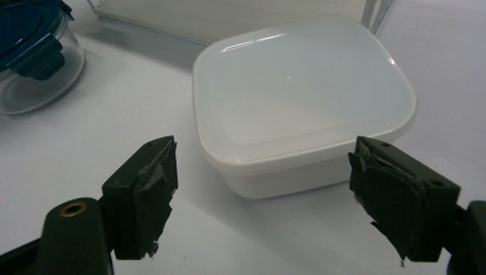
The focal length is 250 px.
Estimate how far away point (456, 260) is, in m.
0.062
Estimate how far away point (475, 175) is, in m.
0.167
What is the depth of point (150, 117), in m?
0.250
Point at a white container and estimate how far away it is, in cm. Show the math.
Pixel: (298, 108)
Edge pixels: (197, 129), (408, 81)
Size in the image = √((408 − 197)² + (129 − 81)²) = 216 px
True size ≈ 12.1 cm
Distance from the camera = focal length × true size / size in the image = 250 × 12.1 / 216 = 14.0 cm
